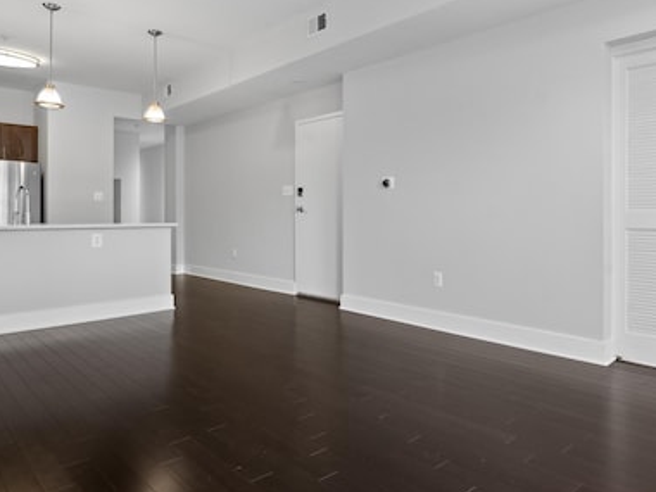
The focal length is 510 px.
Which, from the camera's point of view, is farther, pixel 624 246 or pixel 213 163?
pixel 213 163

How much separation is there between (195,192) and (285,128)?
2.53 meters

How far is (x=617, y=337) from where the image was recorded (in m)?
3.63

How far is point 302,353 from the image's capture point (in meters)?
3.85

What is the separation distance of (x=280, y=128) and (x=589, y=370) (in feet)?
15.4

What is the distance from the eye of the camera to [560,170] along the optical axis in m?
3.69

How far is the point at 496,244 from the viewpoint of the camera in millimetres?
4110

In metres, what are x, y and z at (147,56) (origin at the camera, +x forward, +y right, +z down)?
(6.11, -2.17, -2.31)

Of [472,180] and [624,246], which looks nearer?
[624,246]

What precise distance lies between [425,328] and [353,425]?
2.19 metres

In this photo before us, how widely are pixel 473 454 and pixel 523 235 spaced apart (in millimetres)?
2144

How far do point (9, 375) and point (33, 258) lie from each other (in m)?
1.63

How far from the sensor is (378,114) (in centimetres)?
504

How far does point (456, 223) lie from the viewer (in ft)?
14.4

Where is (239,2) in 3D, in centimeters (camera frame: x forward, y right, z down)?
(455, -81, -223)

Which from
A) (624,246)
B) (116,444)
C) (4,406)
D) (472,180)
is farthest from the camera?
(472,180)

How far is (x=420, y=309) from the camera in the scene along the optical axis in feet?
15.6

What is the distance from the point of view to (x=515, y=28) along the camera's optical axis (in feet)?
12.7

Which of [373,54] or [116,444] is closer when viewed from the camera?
[116,444]

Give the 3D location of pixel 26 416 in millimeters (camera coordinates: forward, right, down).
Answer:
(2743, -1549, 875)

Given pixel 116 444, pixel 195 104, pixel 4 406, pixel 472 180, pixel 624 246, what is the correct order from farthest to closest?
pixel 195 104 → pixel 472 180 → pixel 624 246 → pixel 4 406 → pixel 116 444

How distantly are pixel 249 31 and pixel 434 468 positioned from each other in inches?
186

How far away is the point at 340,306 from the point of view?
561 centimetres
